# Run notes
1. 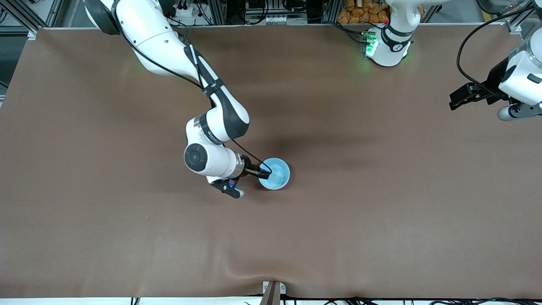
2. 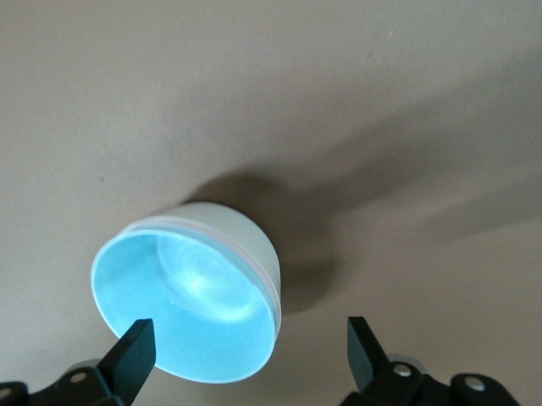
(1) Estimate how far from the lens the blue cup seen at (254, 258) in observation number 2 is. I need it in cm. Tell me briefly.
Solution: Maybe 18.3 cm.
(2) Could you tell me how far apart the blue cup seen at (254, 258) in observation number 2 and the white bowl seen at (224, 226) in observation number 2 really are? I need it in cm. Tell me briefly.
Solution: Best guess: 2.5 cm.
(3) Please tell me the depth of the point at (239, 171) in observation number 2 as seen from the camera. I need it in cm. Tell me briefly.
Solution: Looks like 21.2 cm.
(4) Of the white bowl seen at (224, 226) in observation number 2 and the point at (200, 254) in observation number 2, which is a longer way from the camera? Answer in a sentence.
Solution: The farther one is the point at (200, 254) in observation number 2.
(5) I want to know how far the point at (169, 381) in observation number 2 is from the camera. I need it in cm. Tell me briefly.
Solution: About 33.0 cm from the camera.
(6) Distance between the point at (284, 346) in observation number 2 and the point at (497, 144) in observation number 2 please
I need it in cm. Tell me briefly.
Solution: Roughly 21.1 cm in a straight line.
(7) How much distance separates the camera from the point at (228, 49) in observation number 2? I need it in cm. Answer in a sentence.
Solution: I'd say 18.4 cm.
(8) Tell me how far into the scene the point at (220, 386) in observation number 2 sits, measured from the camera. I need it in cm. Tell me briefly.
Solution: 31.4 cm or so.
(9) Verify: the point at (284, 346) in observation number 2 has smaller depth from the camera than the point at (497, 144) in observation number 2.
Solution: no
